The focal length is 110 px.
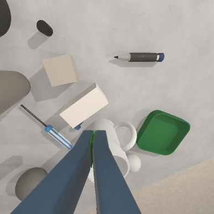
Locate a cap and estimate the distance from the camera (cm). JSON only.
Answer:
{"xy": [44, 27], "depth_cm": 16.4}

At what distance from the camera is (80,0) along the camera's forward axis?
0.580ft

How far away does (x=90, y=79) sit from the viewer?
0.223 metres

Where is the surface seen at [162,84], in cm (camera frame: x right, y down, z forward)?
(12.5, -5.1, 25.0)

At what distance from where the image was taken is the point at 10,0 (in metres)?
0.165

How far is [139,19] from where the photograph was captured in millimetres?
198

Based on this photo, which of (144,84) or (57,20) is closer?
(57,20)

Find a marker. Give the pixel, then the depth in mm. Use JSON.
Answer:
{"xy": [142, 57], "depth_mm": 206}

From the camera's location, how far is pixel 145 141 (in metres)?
0.301

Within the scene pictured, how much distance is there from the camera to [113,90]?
239mm

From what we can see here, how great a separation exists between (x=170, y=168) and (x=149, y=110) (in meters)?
0.236

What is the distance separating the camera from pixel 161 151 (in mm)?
318

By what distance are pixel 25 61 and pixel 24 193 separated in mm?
265

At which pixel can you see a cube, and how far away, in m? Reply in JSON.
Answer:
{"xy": [61, 69], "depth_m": 0.172}

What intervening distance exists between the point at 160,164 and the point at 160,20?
0.375 meters

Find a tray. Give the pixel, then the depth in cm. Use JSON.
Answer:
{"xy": [161, 132], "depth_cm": 29.7}

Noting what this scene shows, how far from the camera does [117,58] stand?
21.7cm

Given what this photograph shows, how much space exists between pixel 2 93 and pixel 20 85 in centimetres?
4.8

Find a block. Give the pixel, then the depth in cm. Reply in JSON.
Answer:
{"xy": [83, 105], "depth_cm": 18.8}

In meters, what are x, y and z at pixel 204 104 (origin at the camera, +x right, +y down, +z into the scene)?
(0.252, -0.008, 0.286)

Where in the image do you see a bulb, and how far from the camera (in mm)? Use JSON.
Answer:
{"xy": [133, 163], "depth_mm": 273}
